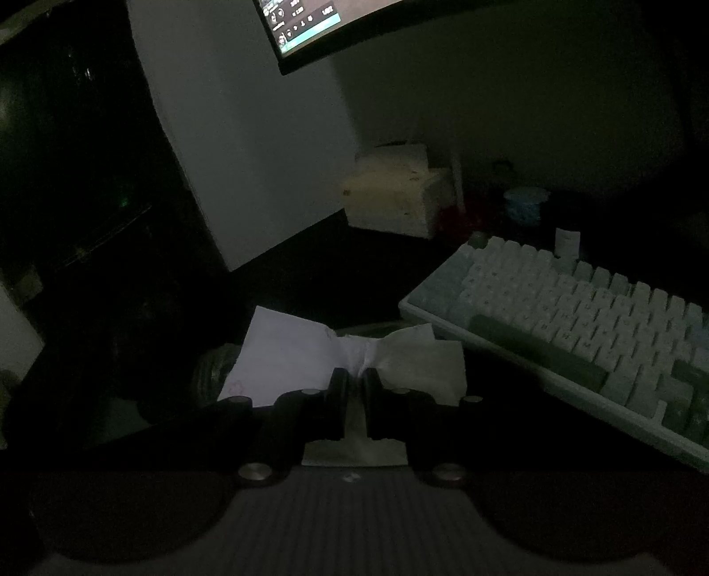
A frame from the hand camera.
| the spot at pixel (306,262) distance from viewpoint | 46.0 centimetres. |
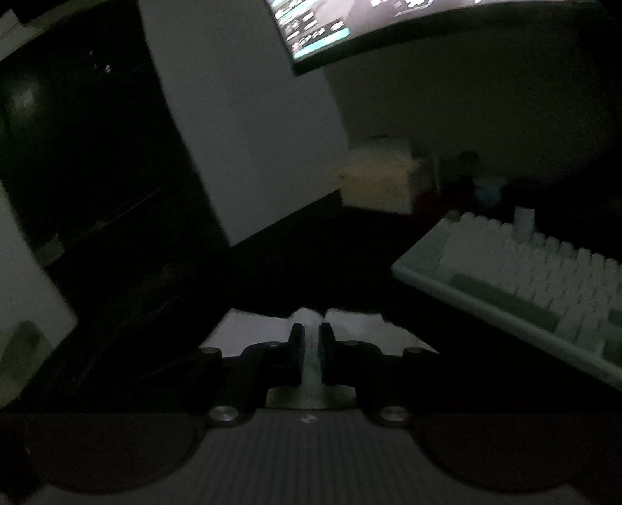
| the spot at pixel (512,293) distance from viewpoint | 21.8 centimetres. |
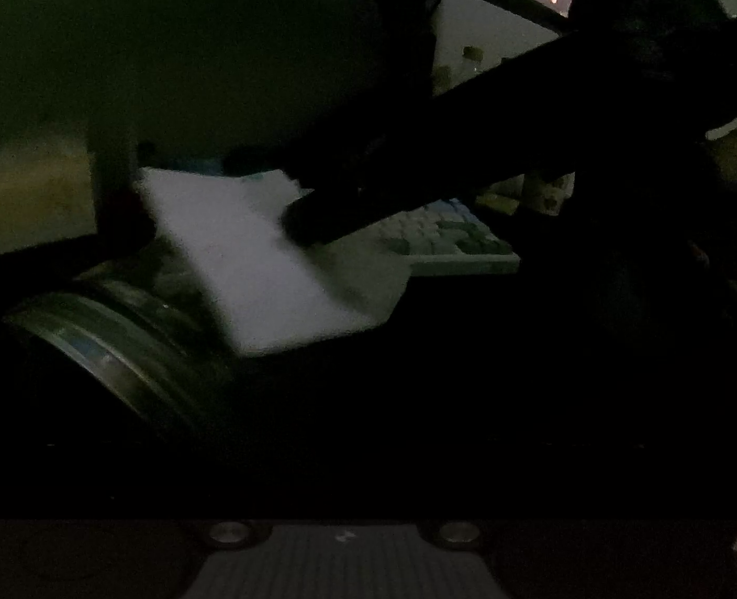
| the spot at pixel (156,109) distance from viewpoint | 27.9 centimetres. |
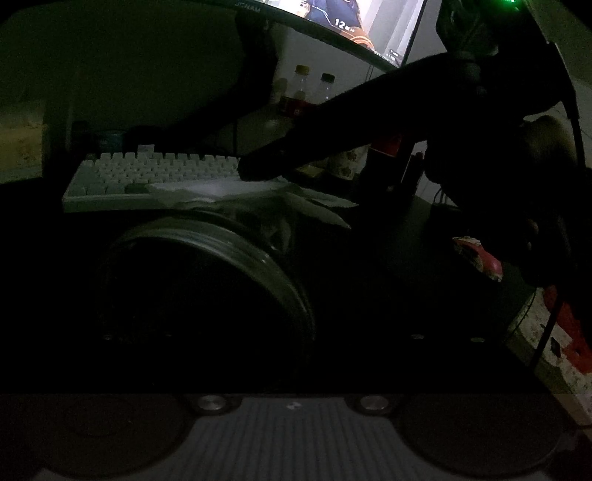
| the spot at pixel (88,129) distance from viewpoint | 32.8 centimetres. |
